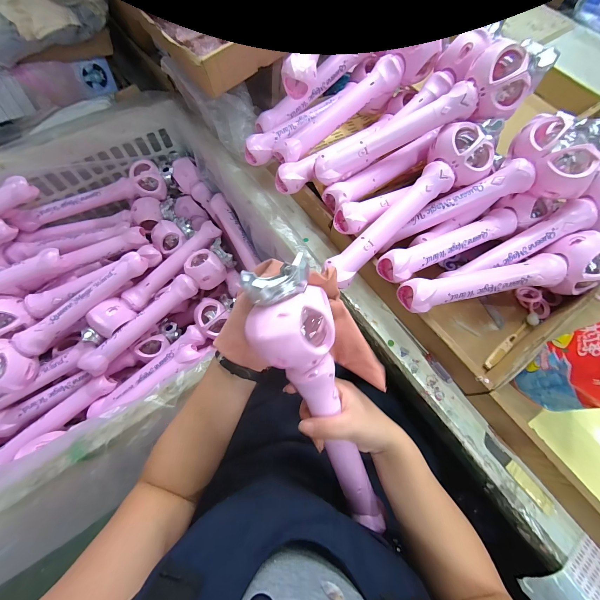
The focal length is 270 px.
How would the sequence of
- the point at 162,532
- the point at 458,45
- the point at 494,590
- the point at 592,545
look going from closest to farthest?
1. the point at 162,532
2. the point at 494,590
3. the point at 592,545
4. the point at 458,45

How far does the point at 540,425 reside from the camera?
399mm

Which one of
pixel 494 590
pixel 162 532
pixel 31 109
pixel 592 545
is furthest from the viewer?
pixel 31 109

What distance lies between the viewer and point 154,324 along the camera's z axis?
594 mm

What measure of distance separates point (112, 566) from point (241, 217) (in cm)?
56.4

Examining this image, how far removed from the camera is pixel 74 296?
1.744ft

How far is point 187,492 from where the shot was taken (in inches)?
11.98

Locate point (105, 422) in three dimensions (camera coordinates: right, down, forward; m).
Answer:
(-0.262, 0.164, 0.369)

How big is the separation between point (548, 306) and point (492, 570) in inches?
15.59

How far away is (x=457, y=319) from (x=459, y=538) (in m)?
0.293

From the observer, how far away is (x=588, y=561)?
344 mm

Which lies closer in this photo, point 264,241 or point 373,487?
point 373,487

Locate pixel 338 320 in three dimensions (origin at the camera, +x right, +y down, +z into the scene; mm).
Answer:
(44, 24, 314)

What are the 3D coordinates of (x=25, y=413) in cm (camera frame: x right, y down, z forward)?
(-52.4, 21.6, 52.3)

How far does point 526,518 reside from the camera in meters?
0.361

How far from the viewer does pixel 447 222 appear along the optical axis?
1.535 feet

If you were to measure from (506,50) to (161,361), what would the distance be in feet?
2.567

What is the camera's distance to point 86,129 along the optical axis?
590 mm

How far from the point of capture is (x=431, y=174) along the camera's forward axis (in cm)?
42.8

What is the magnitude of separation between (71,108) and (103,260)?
1.117ft

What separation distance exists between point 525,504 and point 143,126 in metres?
0.994

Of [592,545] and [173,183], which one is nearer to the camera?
[592,545]

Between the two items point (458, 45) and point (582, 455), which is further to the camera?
point (458, 45)
